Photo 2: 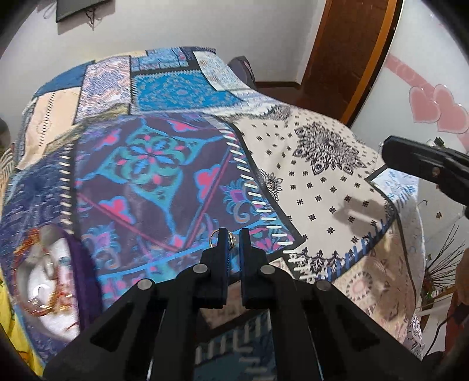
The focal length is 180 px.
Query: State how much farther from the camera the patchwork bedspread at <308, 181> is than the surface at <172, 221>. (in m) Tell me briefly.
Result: Estimated 0.039 m.
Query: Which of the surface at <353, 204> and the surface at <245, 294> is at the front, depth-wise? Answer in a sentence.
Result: Pretty sure it's the surface at <245, 294>.
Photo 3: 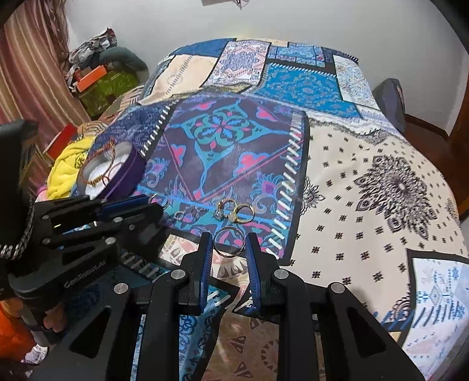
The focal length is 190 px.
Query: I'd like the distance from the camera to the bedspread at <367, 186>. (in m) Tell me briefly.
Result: Around 0.143 m.
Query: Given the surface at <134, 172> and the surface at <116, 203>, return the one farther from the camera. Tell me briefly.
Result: the surface at <134, 172>
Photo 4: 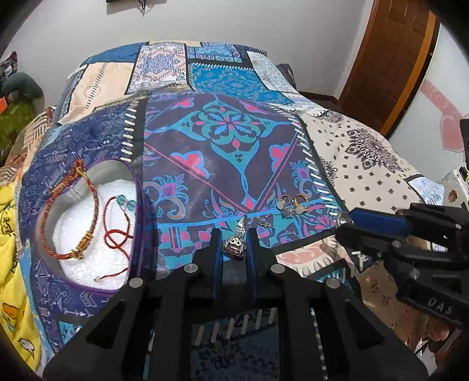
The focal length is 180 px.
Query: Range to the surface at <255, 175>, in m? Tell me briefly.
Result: Roughly 0.170 m.
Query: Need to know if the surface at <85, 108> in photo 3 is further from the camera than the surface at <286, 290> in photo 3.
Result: Yes
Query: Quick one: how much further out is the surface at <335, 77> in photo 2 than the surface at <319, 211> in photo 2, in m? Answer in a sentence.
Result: That's about 1.162 m.
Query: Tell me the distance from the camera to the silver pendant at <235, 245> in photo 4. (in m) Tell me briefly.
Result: Depth: 0.126 m.
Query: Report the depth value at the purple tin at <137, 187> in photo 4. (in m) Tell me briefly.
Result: About 0.104 m from the camera.
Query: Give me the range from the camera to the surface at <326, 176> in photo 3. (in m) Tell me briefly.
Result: Around 0.173 m.
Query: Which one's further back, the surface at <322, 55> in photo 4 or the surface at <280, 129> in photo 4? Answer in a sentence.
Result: It's the surface at <322, 55> in photo 4.
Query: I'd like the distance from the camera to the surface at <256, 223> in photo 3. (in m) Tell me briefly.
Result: Approximately 0.172 m.
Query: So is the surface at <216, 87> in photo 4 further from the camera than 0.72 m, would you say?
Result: No
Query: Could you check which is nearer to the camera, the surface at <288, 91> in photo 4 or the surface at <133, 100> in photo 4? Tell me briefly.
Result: Closer: the surface at <133, 100> in photo 4
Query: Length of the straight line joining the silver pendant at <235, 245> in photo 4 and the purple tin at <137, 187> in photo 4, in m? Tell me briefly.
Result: Looks like 0.078 m.
